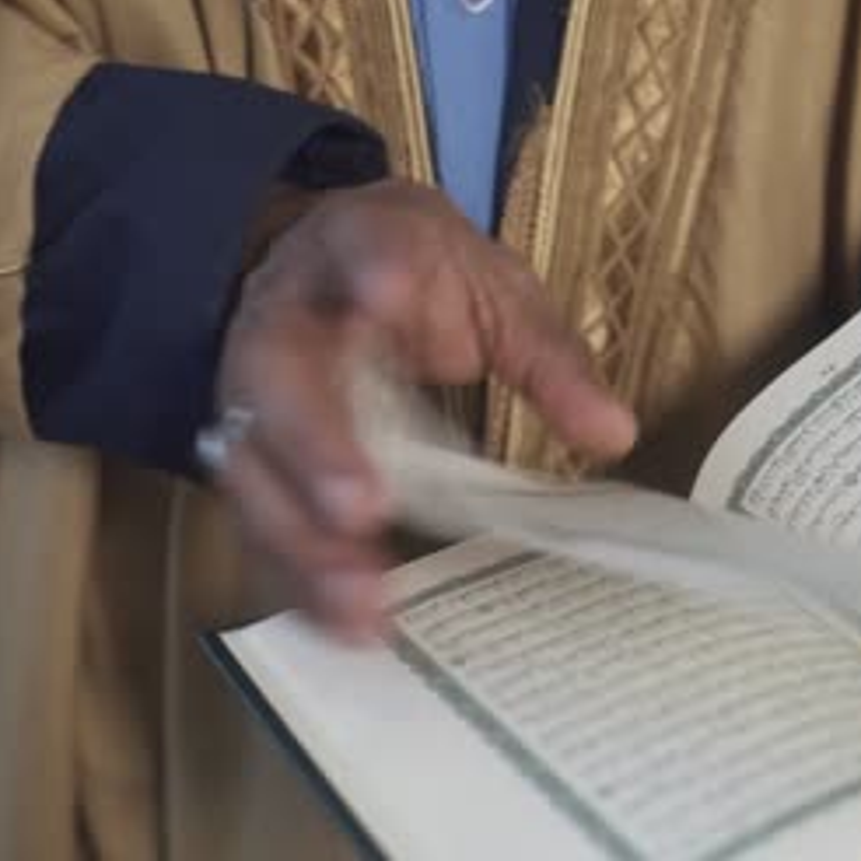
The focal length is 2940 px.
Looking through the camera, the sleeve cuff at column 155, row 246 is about 76.5 cm away.
